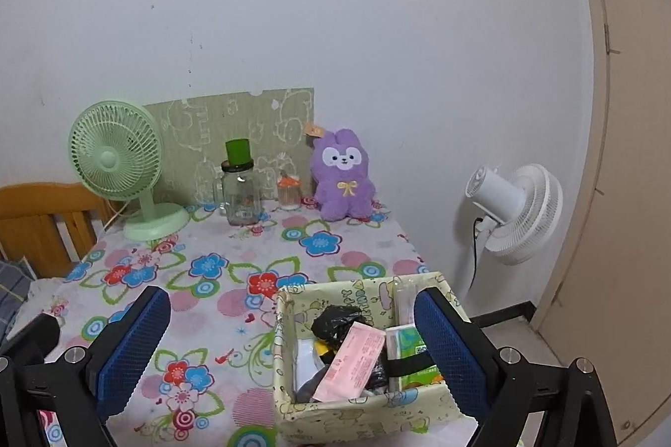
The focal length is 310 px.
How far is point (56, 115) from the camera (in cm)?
67.4
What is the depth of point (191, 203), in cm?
81.0
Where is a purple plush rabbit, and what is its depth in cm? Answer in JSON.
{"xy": [343, 175], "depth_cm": 66.7}
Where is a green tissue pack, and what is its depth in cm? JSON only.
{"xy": [413, 352], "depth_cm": 24.2}
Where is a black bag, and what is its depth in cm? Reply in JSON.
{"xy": [336, 320], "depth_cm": 30.4}
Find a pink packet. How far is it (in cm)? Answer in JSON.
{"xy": [351, 363], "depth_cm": 25.9}
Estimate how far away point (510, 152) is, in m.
0.78
